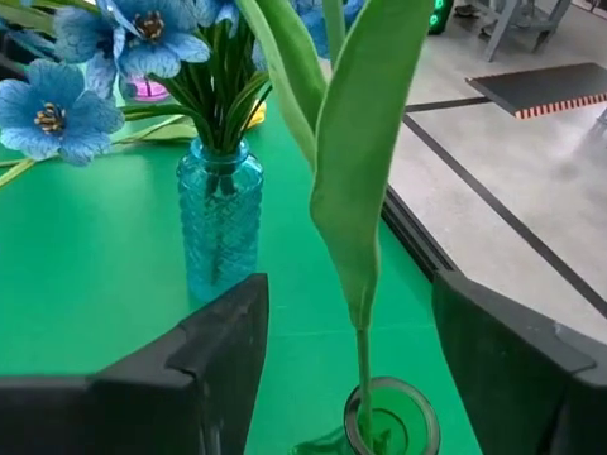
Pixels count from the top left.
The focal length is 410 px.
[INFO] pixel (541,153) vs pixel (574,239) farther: pixel (541,153)
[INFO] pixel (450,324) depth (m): 0.09
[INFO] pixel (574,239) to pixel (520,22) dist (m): 2.00
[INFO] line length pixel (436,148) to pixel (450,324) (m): 2.13
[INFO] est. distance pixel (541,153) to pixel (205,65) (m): 2.39
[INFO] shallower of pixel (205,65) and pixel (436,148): pixel (205,65)
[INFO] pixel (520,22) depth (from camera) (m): 2.94
